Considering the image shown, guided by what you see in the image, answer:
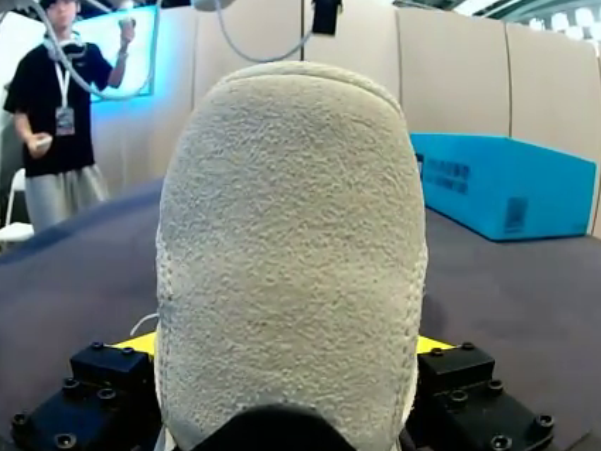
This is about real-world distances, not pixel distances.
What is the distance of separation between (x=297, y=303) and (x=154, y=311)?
0.165 metres

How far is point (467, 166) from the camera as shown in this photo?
1.319 feet

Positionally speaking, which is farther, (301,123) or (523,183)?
(523,183)

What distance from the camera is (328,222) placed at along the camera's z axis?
0.200 ft

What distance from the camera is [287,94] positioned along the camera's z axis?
0.202 feet

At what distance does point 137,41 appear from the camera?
1.458 meters

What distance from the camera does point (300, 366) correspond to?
5.6 cm

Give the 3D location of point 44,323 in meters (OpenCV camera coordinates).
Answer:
(-0.177, 0.070, 0.142)

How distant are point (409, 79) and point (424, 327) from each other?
6.344ft

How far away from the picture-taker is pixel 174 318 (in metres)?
0.061

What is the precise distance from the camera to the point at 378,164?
0.207 feet

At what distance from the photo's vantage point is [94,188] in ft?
3.618

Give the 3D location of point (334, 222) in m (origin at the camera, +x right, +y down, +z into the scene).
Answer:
(0.007, -0.001, 0.061)

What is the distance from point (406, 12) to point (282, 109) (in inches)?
85.97

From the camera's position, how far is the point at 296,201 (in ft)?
0.200

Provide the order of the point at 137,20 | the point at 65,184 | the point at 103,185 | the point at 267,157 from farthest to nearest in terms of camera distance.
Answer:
the point at 137,20, the point at 103,185, the point at 65,184, the point at 267,157

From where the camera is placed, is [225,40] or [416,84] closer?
[225,40]

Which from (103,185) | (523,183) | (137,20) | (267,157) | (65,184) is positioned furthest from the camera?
(137,20)

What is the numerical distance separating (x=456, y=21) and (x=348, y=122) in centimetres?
217.9

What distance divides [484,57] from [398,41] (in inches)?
23.94

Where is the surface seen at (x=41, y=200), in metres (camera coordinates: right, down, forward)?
(-1.039, -0.099, 0.861)

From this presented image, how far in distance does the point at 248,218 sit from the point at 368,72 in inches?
72.79

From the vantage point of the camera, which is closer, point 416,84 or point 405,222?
point 405,222
